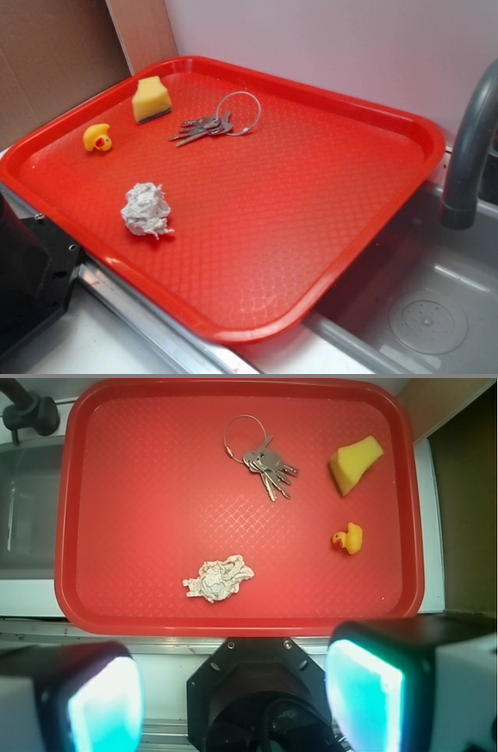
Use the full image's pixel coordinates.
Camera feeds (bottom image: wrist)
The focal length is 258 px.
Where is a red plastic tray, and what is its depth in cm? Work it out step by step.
Location: (78, 495)
Edges: (58, 507), (419, 507)
Apparent size = 419 − 58 = 361 px
Real size ≈ 41.3 cm
Distance from the camera = focal length × real size ÷ apparent size = 258 × 41.3 ÷ 361 = 29.5 cm
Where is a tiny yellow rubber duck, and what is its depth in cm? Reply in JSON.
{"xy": [349, 539], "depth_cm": 27.1}
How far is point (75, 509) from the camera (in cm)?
28.8
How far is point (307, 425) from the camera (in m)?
0.304
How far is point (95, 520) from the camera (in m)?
0.290
